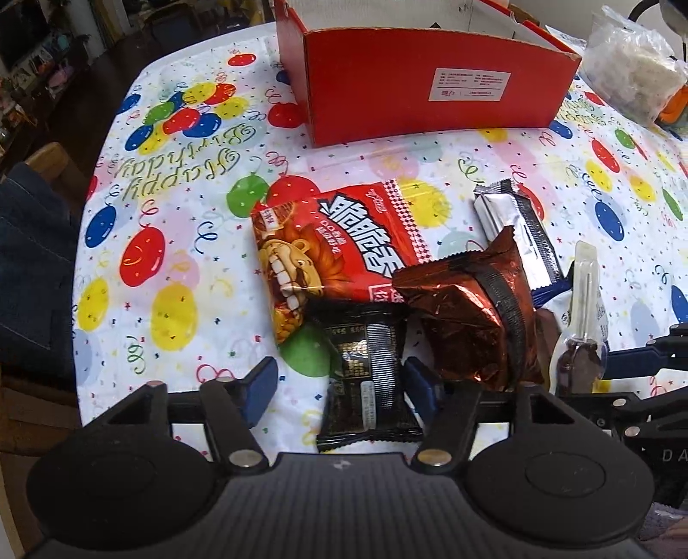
From where the picture was taken, the spot at pixel <142, 136> is about 286 mm away.
Of the spot at pixel <534, 179> and the spot at pixel <446, 76>, the one in front from the camera's view is the spot at pixel <446, 76>.
In this image, the spot at pixel <249, 118> is behind the spot at pixel <361, 249> by roughly 101 mm.
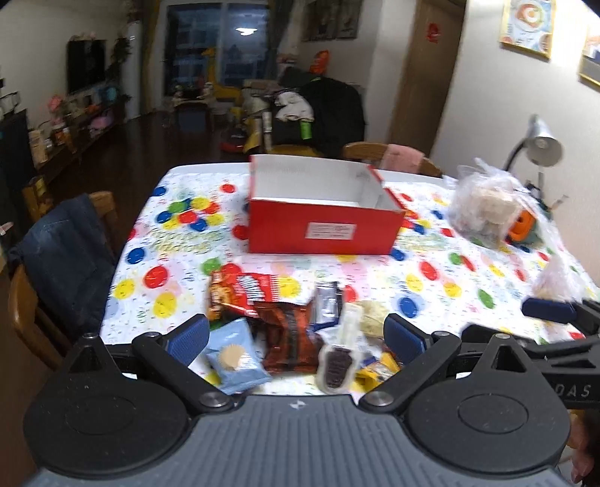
From where the picture was taken, the spot at pixel <350, 215> is about 466 mm away.
Of the spot at pixel <276, 16> and the spot at pixel <397, 82>, the one in front from the camera's view is the spot at pixel <397, 82>.
In this image, the spot at pixel <419, 59> is behind the spot at pixel <509, 203> by roughly 1400 mm.
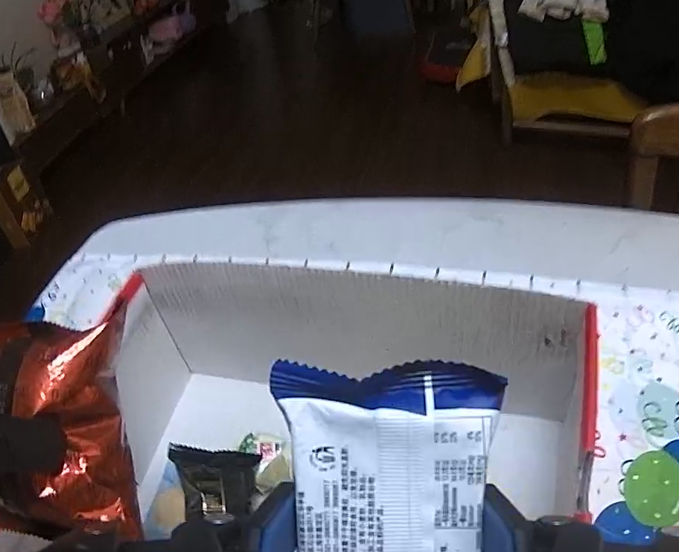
From where the picture was taken, the spot at pixel <313, 513> is about 130 mm away.
Of the spot at pixel <479, 68> and the spot at pixel <196, 3>, the one in front from the camera's view is the spot at pixel <479, 68>.
In this image, the spot at pixel <510, 163> is behind the spot at pixel <649, 348> by roughly 1506 mm.
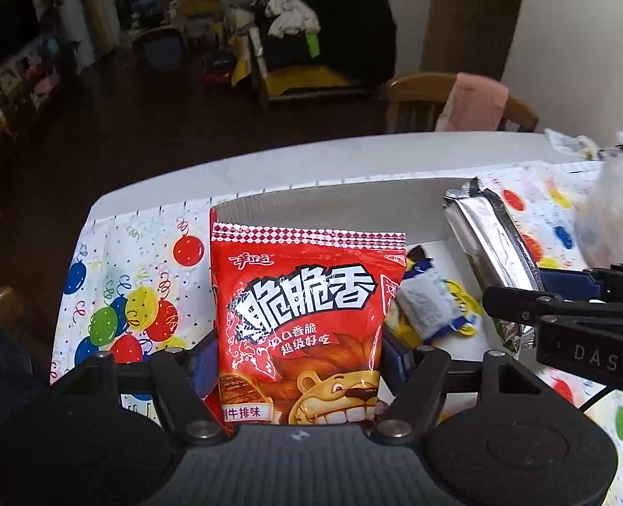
From where the picture was taken, the spot at pixel <317, 345> is about 129 mm away.
Of the spot at pixel <488, 25> and the spot at pixel <472, 96>, the one in front from the camera's view is the spot at pixel <472, 96>.
In this image, the spot at pixel <105, 76> is behind the spot at pixel <321, 98> by roughly 636 mm.
